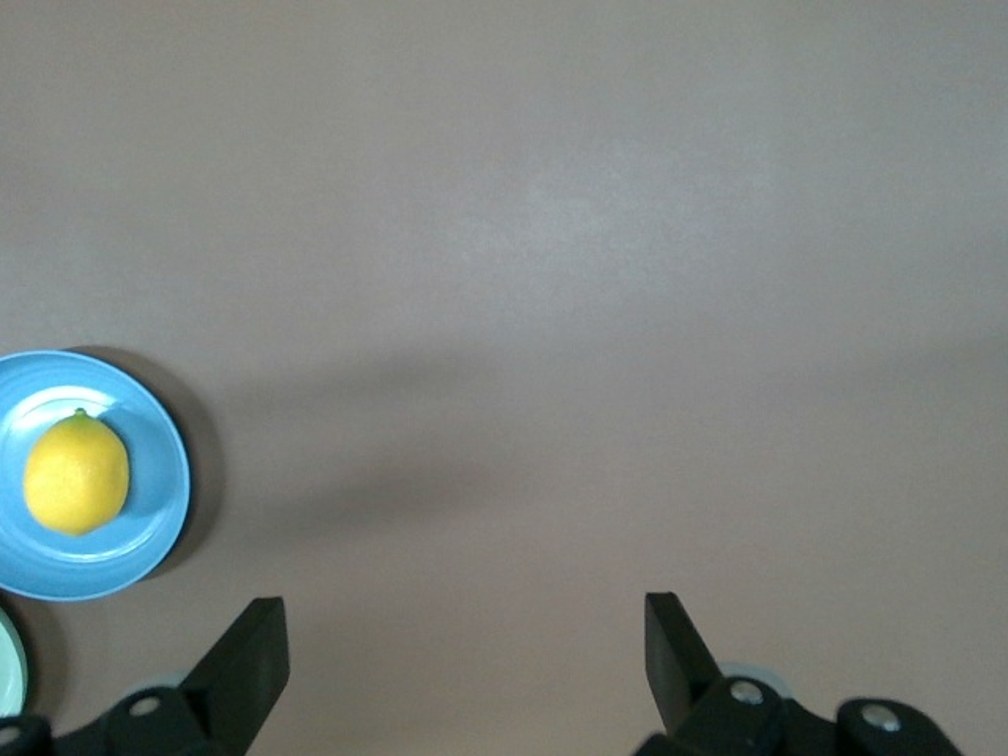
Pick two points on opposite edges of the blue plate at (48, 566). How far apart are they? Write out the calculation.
Actual span ~ 19.1 cm
Edge pixels: (95, 359), (95, 597)
Span in pixels = 597 - 359 = 238 px
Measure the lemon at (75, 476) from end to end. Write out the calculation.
Actual span ~ 7.5 cm
Edge pixels: (38, 439), (114, 515)
Span in pixels = sqrt((114 - 38)**2 + (515 - 439)**2) = 107 px
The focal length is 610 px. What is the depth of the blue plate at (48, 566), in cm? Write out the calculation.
Distance = focal length * actual span / span in pixels = 610 * 19.1 / 238 = 49.0 cm
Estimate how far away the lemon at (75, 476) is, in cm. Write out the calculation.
Distance = focal length * actual span / span in pixels = 610 * 7.5 / 107 = 42.8 cm
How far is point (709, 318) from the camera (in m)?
0.492
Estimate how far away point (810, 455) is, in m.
0.512
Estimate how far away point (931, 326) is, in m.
0.500
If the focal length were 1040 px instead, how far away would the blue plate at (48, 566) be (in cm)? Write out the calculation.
Distance = focal length * actual span / span in pixels = 1040 * 19.1 / 238 = 83.5 cm
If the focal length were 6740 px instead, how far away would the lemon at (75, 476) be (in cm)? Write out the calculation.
Distance = focal length * actual span / span in pixels = 6740 * 7.5 / 107 = 472.4 cm
